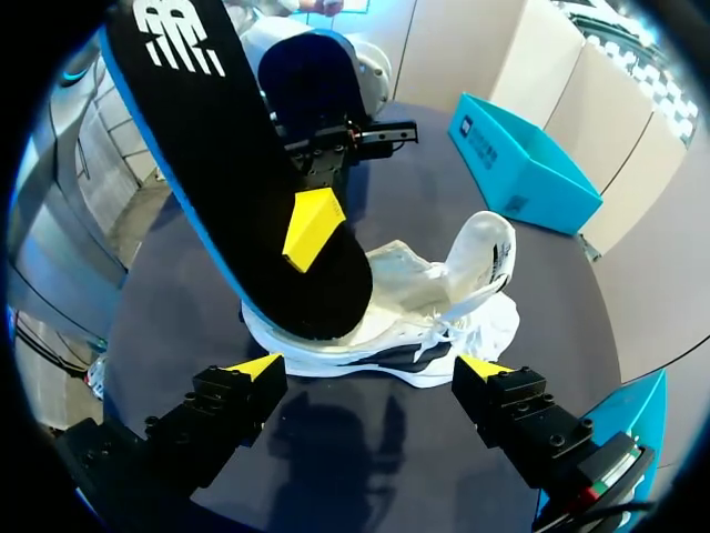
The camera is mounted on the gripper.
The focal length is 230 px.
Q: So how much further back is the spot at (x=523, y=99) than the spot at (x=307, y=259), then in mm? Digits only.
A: 947
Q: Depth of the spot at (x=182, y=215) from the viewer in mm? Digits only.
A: 299
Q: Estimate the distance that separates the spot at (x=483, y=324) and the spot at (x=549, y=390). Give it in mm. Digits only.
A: 208
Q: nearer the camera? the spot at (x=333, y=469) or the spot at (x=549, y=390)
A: spot at (x=333, y=469)
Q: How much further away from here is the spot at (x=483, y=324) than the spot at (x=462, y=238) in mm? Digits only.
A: 37
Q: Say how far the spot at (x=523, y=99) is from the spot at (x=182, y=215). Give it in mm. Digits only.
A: 1996
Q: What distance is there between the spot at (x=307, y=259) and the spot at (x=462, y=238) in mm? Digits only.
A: 106
